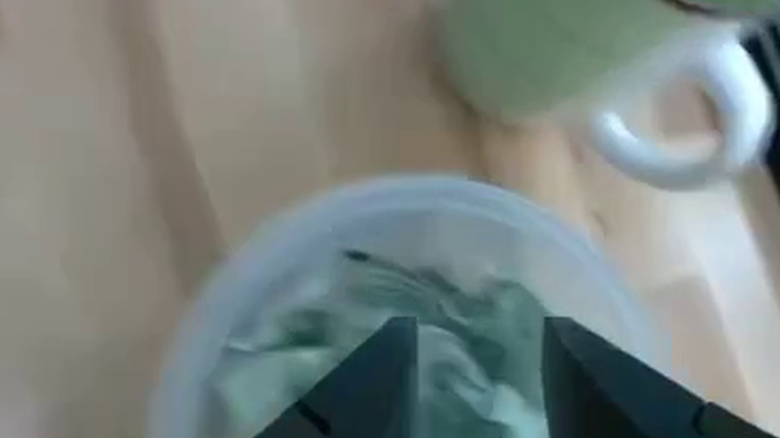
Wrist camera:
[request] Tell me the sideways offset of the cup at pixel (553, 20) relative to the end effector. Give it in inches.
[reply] Right by 0.8 in
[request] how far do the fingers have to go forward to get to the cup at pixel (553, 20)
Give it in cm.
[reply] 8.6 cm
